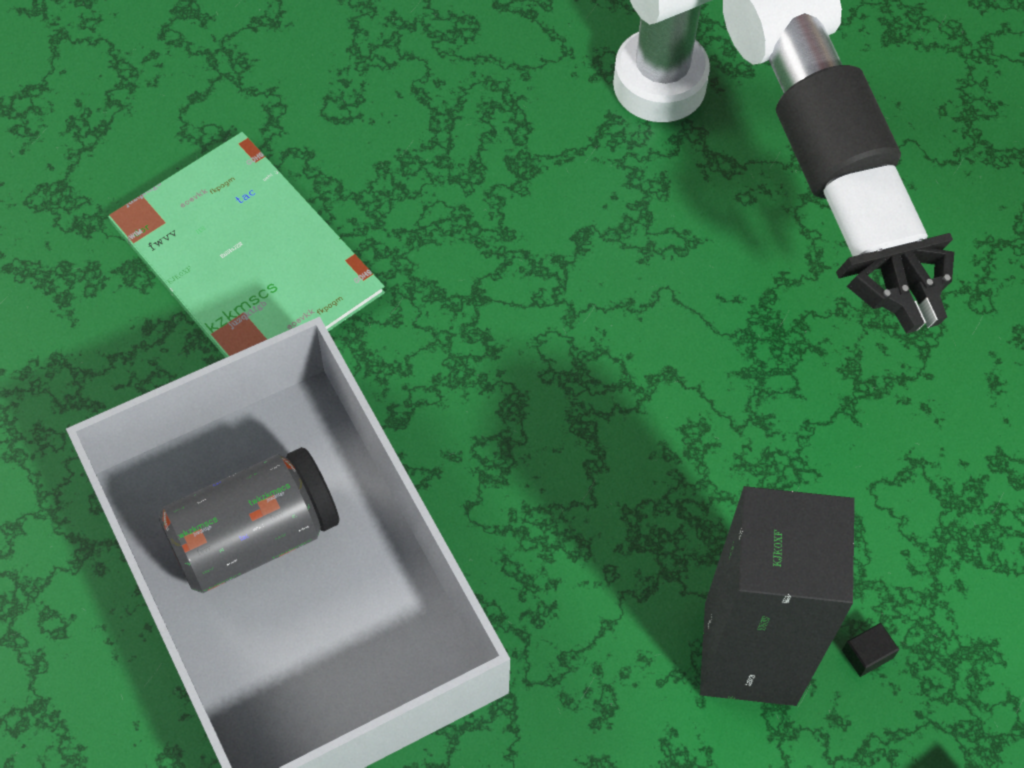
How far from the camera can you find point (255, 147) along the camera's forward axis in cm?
140.8

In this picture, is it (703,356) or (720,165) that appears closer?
(703,356)

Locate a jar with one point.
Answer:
(248, 519)

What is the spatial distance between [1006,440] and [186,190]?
683 millimetres

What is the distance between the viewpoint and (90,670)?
47.46 inches

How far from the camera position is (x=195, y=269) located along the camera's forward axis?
53.20 inches

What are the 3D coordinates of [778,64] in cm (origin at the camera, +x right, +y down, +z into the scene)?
(19.6, -23.5, 124.7)

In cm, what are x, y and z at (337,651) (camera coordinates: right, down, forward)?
(-12.5, 19.2, 121.2)

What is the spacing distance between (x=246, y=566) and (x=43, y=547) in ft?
0.539

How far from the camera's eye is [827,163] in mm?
1203

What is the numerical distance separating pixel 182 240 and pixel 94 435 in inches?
8.20

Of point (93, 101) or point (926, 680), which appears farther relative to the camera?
point (93, 101)

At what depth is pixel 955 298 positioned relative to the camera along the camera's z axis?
1362 millimetres

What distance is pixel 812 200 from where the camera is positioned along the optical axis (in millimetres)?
1404

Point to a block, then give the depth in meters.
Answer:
(870, 649), 1.199 meters

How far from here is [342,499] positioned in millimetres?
1268

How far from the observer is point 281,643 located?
47.80 inches

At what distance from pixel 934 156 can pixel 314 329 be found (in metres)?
0.552

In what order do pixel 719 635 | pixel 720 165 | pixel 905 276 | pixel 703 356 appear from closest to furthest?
pixel 719 635, pixel 905 276, pixel 703 356, pixel 720 165
